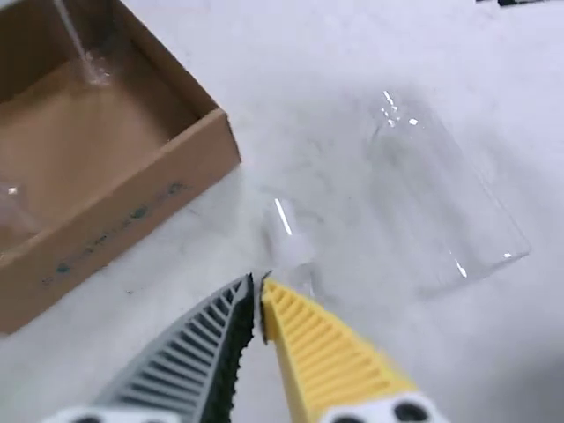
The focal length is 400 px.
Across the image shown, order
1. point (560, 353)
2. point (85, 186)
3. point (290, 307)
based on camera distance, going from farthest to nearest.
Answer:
point (85, 186)
point (560, 353)
point (290, 307)

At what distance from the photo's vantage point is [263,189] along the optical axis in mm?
237

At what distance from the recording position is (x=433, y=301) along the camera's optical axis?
0.20 meters

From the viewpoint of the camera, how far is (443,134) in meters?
0.23

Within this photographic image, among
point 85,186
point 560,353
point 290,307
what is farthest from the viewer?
point 85,186

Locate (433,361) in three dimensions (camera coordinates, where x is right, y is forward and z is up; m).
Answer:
(0.073, 0.195, -0.072)

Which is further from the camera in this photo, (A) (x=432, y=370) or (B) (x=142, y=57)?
(B) (x=142, y=57)

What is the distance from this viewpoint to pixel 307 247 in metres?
0.22

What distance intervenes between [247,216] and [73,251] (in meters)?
0.09

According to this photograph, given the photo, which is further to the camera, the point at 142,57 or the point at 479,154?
the point at 142,57

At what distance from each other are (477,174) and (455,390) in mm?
113

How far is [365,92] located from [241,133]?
3.16 inches

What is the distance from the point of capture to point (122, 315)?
215mm

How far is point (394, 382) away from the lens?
0.272ft

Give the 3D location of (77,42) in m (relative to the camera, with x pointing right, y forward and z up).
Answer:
(-0.142, 0.276, 0.118)

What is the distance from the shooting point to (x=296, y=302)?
0.12m

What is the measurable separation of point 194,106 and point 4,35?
125mm

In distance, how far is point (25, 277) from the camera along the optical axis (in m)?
0.19

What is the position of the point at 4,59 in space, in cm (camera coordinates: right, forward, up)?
(-17.9, 25.5, 9.9)

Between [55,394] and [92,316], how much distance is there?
41 mm

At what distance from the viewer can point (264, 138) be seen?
24.6 cm

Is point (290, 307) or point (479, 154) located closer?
point (290, 307)

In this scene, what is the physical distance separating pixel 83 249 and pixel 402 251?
0.17m
